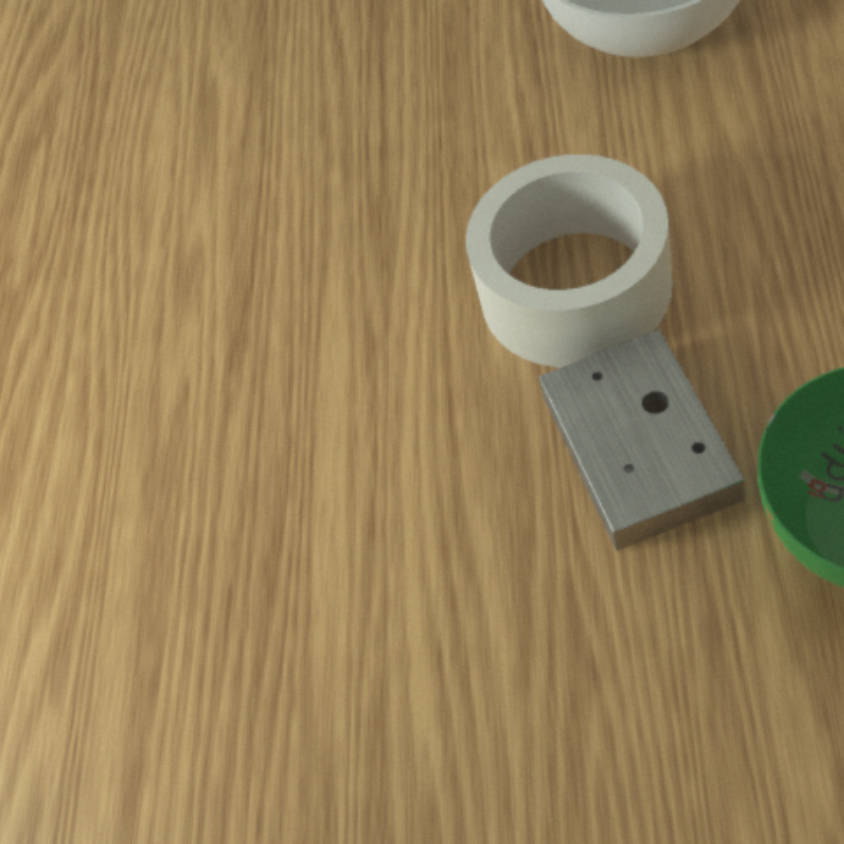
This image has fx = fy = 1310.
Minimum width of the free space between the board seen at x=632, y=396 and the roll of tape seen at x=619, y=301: 0.6 cm
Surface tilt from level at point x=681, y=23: 82 degrees
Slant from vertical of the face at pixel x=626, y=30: 6 degrees
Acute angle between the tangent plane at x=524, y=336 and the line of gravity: 0 degrees
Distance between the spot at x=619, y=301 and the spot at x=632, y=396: 4.6 cm
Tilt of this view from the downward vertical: 35 degrees
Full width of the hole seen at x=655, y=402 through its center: 1.3 cm
